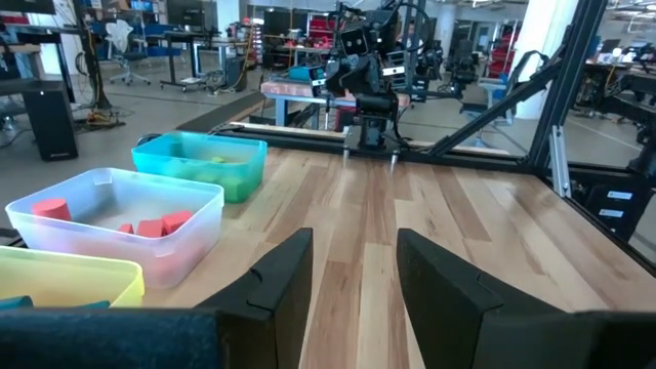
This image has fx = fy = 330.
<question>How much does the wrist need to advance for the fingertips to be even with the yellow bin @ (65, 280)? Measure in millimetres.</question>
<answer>127 millimetres.</answer>
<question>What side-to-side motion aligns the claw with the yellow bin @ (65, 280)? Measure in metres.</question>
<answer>Left: 0.225 metres.</answer>
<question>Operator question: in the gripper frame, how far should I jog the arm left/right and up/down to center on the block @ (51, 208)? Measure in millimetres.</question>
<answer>Left: 295 millimetres, down: 79 millimetres.</answer>
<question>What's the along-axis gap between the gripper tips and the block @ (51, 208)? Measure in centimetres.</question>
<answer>21.0 centimetres.</answer>
